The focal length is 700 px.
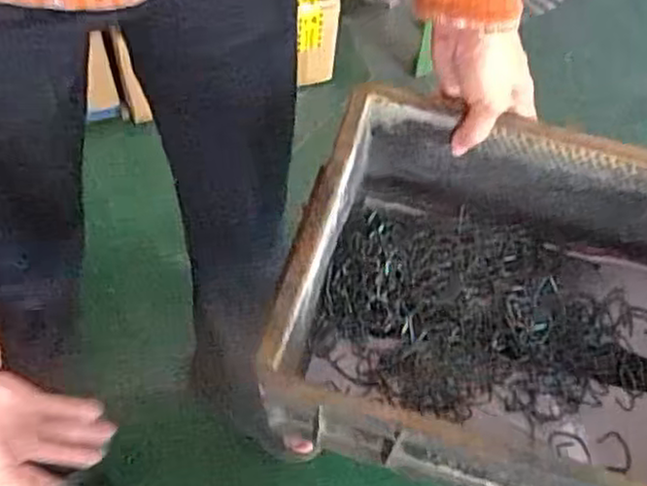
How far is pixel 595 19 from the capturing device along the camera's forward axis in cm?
170.3

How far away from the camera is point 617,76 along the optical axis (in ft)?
5.390

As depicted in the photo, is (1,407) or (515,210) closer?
(1,407)

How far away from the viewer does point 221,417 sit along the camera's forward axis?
3.499 ft

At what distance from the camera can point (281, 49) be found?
24.69 inches

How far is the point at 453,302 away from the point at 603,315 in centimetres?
11.9

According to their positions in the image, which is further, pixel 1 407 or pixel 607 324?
pixel 607 324

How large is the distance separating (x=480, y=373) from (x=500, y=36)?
0.769 feet

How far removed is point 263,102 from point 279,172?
81 mm

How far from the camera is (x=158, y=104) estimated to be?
0.670m

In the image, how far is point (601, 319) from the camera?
1.799ft

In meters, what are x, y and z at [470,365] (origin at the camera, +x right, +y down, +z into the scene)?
(0.110, 0.093, 0.522)

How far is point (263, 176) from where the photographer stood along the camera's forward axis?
0.696 meters

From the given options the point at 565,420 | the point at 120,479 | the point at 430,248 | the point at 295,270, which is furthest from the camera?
the point at 120,479

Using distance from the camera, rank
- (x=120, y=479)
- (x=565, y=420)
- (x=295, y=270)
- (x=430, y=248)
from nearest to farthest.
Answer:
(x=295, y=270), (x=565, y=420), (x=430, y=248), (x=120, y=479)

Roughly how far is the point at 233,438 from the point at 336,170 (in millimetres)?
675

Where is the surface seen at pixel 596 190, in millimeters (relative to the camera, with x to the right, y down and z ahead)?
(204, -37, 536)

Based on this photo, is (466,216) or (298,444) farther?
(298,444)

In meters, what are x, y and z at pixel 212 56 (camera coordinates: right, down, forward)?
(-0.097, -0.161, 0.633)

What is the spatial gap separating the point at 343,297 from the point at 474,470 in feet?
0.533

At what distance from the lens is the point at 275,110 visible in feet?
2.178

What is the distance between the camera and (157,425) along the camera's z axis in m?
1.053
